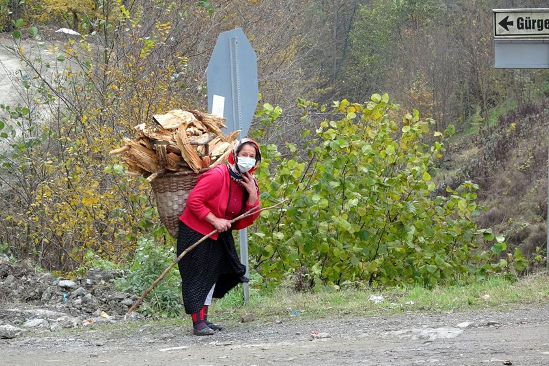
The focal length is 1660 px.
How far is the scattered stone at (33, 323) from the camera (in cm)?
1494.5
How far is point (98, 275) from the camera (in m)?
18.922
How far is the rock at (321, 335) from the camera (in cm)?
1237.5
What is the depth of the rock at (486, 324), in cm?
1223.4
